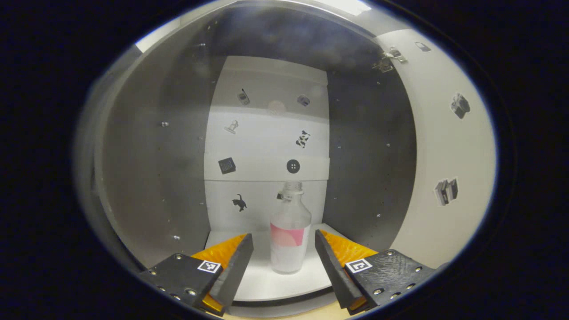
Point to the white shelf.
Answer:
[266,280]

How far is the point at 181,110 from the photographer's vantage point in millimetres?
162

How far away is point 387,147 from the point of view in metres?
0.233

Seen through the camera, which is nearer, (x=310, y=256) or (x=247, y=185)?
(x=310, y=256)

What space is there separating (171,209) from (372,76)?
1.646 feet

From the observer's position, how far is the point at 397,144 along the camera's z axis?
20.6 cm

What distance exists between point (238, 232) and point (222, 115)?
0.391 m

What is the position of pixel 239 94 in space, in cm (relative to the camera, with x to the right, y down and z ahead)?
(-12.7, -23.0, 35.8)

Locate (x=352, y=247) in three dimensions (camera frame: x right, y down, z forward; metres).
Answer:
(0.063, 0.088, 0.097)

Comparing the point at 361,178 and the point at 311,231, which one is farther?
the point at 311,231

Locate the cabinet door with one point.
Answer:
(449, 151)

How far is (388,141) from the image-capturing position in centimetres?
22.9

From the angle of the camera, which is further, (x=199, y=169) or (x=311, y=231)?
(x=311, y=231)

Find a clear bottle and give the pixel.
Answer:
(290, 233)

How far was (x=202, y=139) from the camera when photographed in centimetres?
30.4

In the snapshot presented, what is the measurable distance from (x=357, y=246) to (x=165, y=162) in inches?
9.46

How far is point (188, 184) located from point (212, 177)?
4.98 inches

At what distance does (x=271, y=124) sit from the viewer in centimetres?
39.0

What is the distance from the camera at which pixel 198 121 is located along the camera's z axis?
0.847ft

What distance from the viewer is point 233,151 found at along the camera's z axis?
0.362 metres
